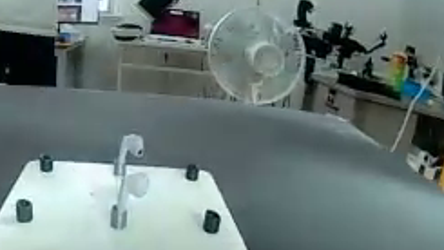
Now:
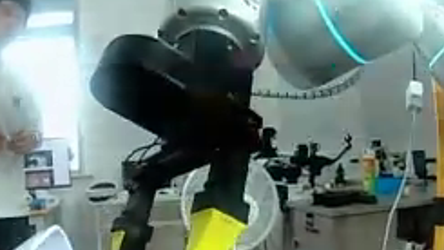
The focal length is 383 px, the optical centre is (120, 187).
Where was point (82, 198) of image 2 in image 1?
[107, 36]
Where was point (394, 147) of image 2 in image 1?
[426, 60]
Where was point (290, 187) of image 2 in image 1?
[318, 61]
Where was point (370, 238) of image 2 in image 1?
[387, 128]
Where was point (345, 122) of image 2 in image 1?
[383, 21]
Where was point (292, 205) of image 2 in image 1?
[317, 79]
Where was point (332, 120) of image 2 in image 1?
[371, 15]
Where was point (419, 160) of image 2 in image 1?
out of view
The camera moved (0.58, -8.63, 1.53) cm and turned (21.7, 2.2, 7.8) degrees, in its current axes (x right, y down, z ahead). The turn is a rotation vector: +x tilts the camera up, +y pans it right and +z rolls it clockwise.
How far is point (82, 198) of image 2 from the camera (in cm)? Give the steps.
In image 1: (107, 36)
Lens distortion: too large to triangulate
Estimated depth: about 268.2 cm
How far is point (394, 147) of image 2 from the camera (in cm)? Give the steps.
In image 1: (426, 60)
Lens distortion: too large to triangulate
Estimated depth: about 262.7 cm
